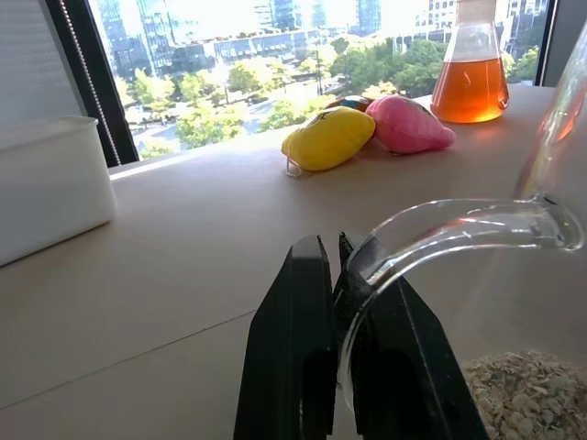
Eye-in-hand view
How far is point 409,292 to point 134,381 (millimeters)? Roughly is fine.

About 160 mm.

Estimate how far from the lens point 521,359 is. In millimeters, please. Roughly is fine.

About 144 mm.

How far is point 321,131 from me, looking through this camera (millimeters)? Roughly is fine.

About 381 mm.

